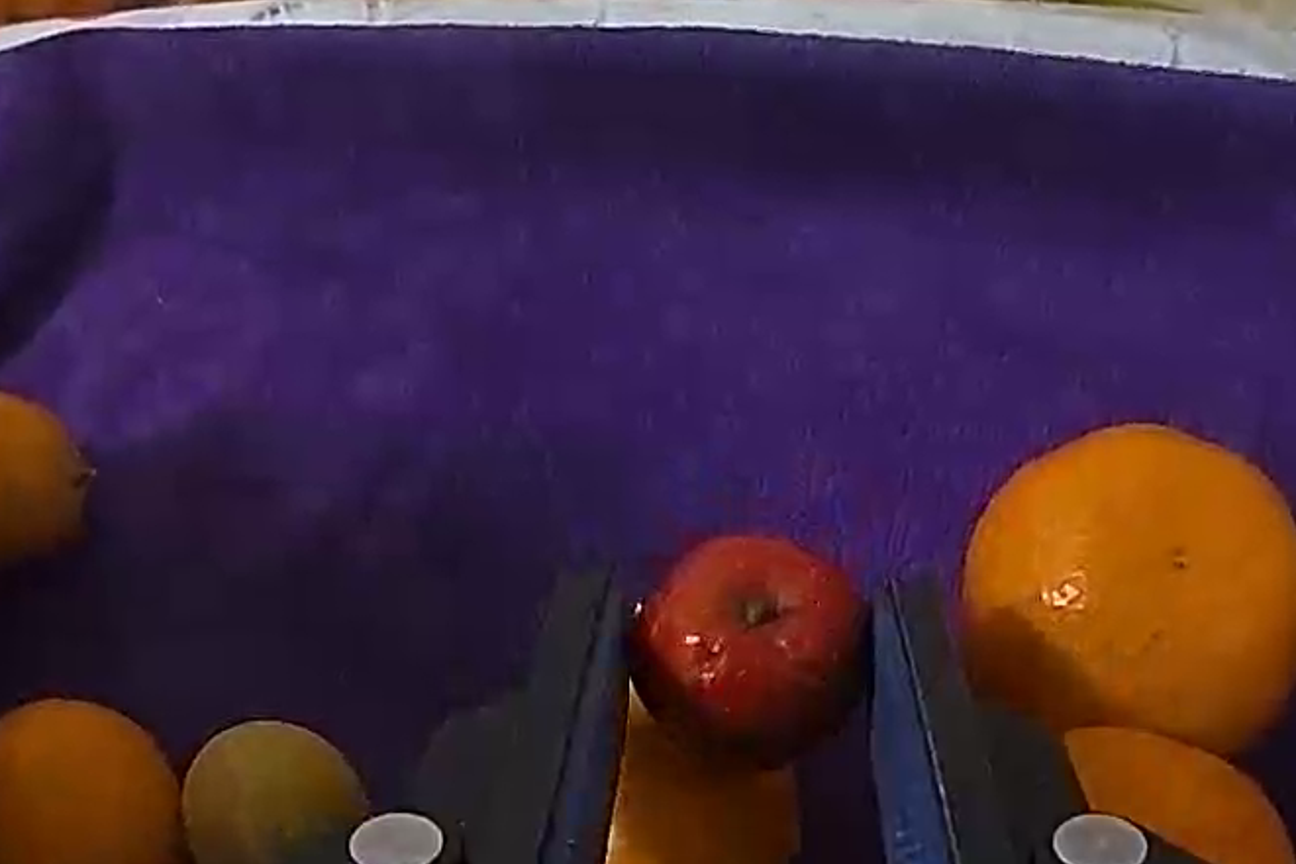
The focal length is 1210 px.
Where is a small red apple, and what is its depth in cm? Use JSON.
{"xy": [749, 633], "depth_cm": 11.0}
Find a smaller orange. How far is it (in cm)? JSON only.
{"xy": [1175, 792], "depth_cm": 10.3}
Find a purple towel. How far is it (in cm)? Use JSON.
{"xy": [391, 324], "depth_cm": 22.5}
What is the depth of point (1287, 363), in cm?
18.9
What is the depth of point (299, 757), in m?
0.135
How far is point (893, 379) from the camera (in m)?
0.201
